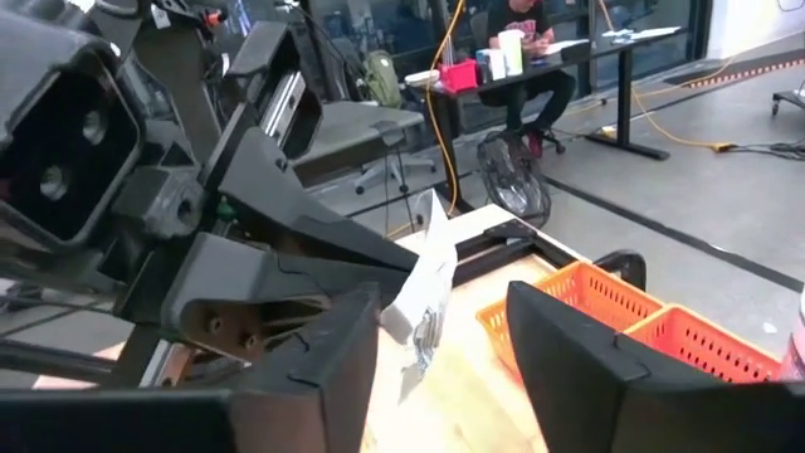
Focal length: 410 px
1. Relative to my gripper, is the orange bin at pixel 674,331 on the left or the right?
right
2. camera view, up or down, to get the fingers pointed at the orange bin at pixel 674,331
down
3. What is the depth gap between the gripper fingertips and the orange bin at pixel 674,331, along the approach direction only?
8.9 inches
